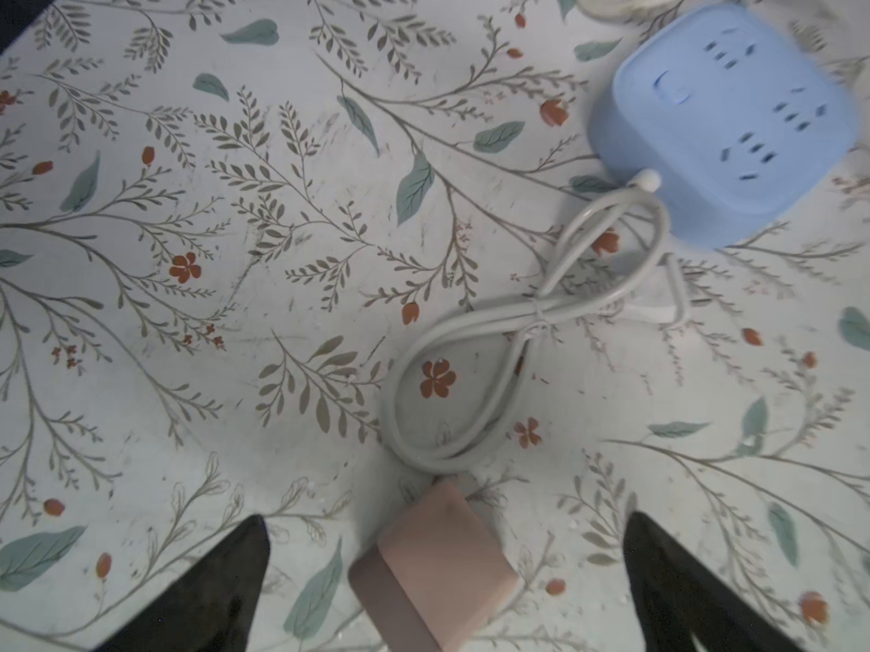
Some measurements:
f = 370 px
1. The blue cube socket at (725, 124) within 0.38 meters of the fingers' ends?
yes
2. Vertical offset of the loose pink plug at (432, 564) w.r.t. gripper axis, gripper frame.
down: 0.035 meters
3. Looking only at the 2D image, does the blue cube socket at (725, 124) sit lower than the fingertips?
no
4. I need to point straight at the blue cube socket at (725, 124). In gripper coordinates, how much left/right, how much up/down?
right: 0.129 meters and up: 0.090 meters
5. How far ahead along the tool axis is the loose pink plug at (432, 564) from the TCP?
0.016 meters
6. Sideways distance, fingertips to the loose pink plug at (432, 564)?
left: 0.004 meters
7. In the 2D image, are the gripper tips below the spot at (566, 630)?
no
